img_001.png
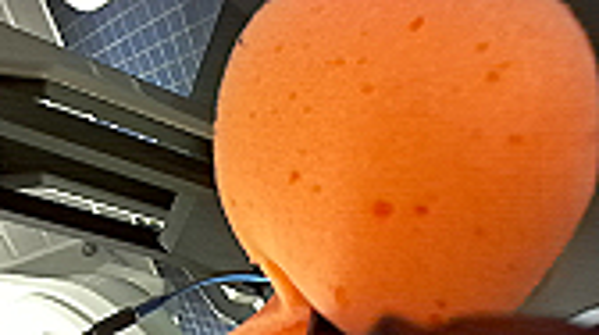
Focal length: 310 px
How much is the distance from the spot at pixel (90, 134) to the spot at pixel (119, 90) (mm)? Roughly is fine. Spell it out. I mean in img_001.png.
Forty millimetres.
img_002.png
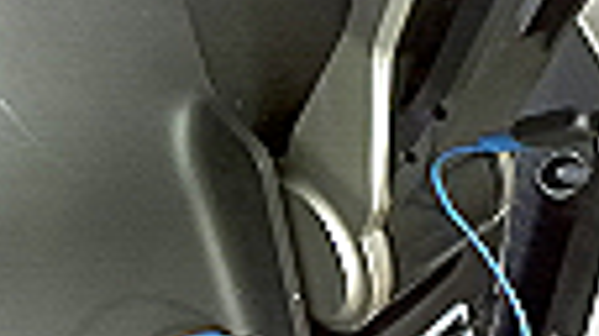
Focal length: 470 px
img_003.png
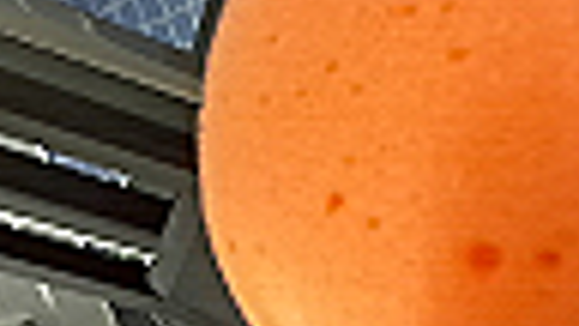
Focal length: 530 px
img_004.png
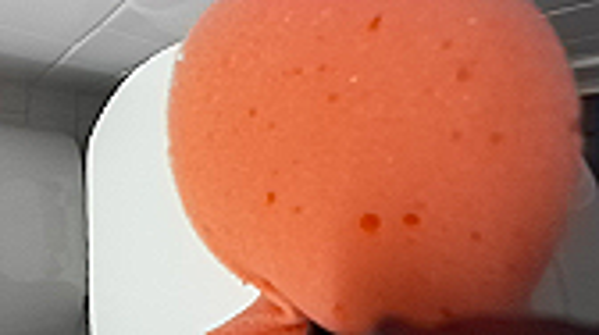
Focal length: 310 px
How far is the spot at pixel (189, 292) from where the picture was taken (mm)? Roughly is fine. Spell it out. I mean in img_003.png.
Two hundred seventy-four millimetres.
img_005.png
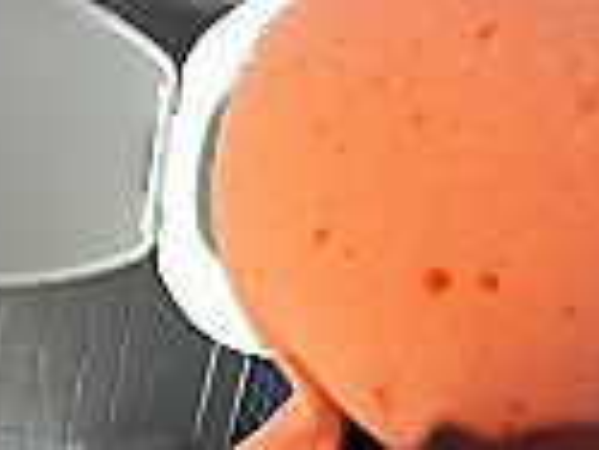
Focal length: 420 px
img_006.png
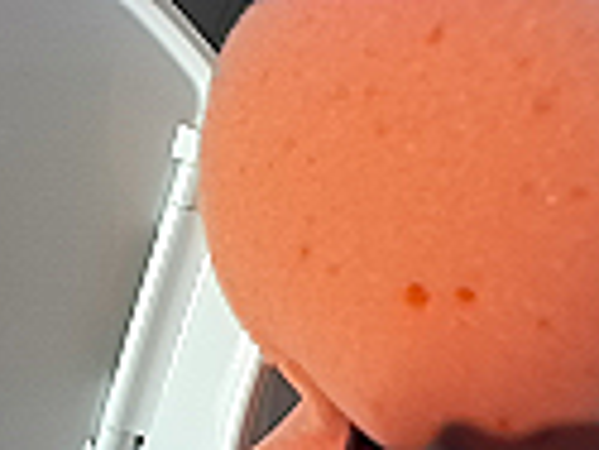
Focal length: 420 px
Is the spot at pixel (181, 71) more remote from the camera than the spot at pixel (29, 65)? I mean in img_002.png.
Yes.
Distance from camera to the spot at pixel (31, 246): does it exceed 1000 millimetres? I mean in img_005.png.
No.
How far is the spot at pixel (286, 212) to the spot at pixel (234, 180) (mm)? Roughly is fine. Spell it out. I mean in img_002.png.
Thirty-nine millimetres.
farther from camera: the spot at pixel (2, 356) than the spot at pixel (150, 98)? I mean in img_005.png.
Yes.
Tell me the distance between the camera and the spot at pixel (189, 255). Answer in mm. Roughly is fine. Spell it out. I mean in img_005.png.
Five hundred thirty-six millimetres.
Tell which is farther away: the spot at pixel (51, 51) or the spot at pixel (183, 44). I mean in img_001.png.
The spot at pixel (183, 44).
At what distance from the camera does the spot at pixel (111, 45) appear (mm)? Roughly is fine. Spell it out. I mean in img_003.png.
Two hundred fifty-three millimetres.
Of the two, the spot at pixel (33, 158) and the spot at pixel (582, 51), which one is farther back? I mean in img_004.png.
The spot at pixel (33, 158).
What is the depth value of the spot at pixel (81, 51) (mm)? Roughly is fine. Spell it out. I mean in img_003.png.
Two hundred fifty-one millimetres.
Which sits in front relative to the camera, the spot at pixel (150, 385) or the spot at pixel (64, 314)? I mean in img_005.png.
The spot at pixel (64, 314).
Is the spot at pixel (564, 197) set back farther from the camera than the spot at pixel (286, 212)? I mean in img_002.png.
Yes.
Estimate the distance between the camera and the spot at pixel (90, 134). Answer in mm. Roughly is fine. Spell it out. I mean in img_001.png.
One hundred ninety-seven millimetres.
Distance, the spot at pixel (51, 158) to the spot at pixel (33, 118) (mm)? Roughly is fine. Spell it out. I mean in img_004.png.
Two hundred thirty millimetres.
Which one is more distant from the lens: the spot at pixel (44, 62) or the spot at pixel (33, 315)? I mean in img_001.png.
The spot at pixel (33, 315).
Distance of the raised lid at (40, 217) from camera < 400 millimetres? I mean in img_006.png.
Yes.
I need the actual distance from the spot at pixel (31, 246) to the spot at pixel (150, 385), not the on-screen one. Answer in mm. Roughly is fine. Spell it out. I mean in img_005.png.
Five hundred ninety-six millimetres.
